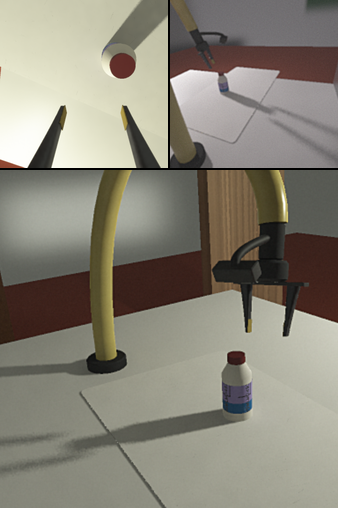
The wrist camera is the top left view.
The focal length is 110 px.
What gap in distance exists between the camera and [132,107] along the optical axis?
274 mm

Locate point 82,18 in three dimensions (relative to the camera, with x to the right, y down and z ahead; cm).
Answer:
(-0.1, -12.7, 22.1)

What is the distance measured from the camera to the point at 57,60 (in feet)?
0.850

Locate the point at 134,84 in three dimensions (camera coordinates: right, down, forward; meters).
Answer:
(0.117, 0.001, 0.253)

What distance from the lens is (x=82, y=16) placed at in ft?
0.721

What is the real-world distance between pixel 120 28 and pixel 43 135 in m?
0.354

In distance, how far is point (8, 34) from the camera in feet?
0.835

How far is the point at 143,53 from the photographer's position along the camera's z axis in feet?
0.740

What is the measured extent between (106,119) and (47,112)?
0.161 m

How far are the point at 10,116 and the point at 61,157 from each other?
0.680 ft

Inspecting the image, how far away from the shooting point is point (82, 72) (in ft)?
0.856

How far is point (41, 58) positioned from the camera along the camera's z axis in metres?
0.263

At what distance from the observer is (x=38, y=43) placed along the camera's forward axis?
0.827ft

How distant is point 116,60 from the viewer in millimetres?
131

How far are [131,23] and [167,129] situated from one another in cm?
27.8

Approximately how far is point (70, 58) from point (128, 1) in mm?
153

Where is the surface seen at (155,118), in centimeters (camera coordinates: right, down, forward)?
(18.2, 8.9, 27.7)
